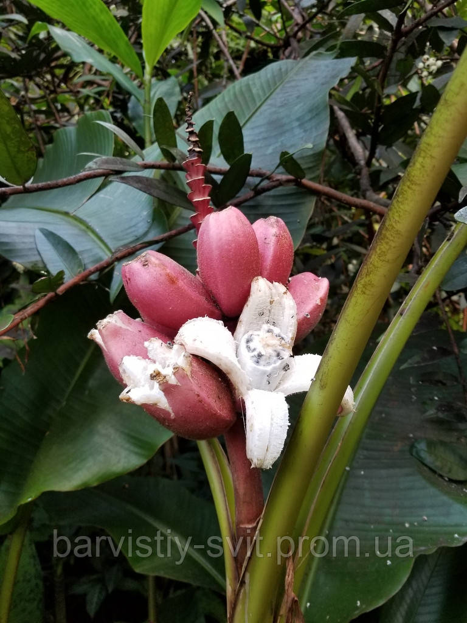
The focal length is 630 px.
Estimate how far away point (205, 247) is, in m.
0.379
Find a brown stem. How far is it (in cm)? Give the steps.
Position in the image: (244, 491)
Edge pixels: (239, 417), (240, 572)
Size in pixels = √((240 - 239)² + (572 - 417)²) = 155 px
Real size ≈ 9.5 cm
Distance from the camera = focal length · real size / size in pixels = 630 · 9.5 / 155 = 38.6 cm
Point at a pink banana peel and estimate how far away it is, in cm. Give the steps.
Position in the image: (228, 258)
Edge pixels: (226, 208), (232, 317)
Size in pixels = √((232 - 226)² + (317 - 208)²) = 109 px
Real size ≈ 6.4 cm
Distance from the camera = focal length · real size / size in pixels = 630 · 6.4 / 109 = 37.0 cm
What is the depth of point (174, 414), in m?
0.344
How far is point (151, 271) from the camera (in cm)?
36.9
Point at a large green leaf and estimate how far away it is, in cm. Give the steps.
Position in the image: (280, 128)
Edge pixels: (287, 61), (294, 242)
Size in pixels = √((294 - 287)² + (242 - 61)²) = 181 px
Real size ≈ 17.3 cm
Distance from the camera = focal length · real size / size in pixels = 630 · 17.3 / 181 = 60.2 cm
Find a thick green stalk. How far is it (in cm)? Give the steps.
Position in the image: (221, 510)
Edge pixels: (210, 439), (230, 611)
Size in pixels = √((230 - 210)² + (611 - 439)²) = 173 px
Real size ≈ 12.4 cm
Distance from the camera = focal length · real size / size in pixels = 630 · 12.4 / 173 = 45.2 cm
